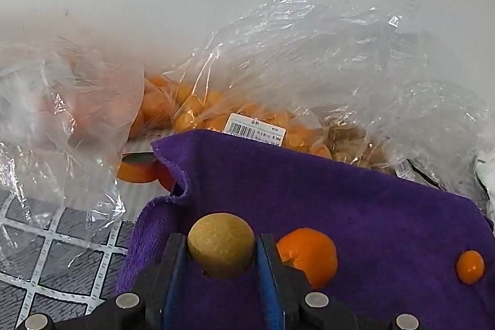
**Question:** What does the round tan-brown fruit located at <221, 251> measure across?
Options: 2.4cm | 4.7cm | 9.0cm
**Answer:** 2.4cm

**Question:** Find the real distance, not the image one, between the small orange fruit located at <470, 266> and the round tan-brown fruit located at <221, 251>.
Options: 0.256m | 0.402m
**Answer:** 0.256m

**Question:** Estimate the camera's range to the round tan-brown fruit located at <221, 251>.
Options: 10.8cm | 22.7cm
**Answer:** 10.8cm

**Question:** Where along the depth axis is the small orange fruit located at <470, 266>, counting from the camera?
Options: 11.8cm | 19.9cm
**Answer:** 19.9cm

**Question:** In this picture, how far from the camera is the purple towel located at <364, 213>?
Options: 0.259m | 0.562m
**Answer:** 0.259m

